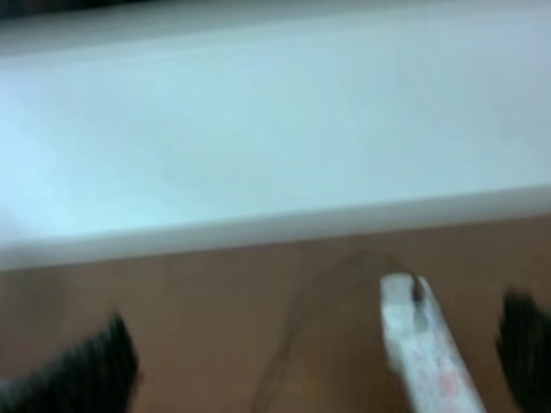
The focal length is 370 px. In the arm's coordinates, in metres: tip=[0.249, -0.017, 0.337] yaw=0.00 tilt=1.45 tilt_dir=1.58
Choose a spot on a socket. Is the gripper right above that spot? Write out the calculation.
Socket: at (427, 356)
Going straight down, the gripper lands: below the image
Offset right in the image ≈ 0.119 m
Offset up in the image ≈ 0.214 m
Image right, in the arm's axes = (cos(yaw), sin(yaw)) = (cos(0.00), sin(0.00)) = (1.000, 0.000)
Image up, in the arm's axes = (-sin(yaw), cos(yaw)) = (0.000, 1.000)
Move = offset right · image right + offset up · image up = 0.119 · (1.000, 0.000) + 0.214 · (0.000, 1.000) = (0.119, 0.214) m
Target = tip + move = (0.249, -0.017) + (0.119, 0.214) = (0.368, 0.197) m
Length of the move = √(0.119² + 0.214²) = 0.245 m
Lined up (within 0.02 m)? 0.245 ≥ 0.02, so no
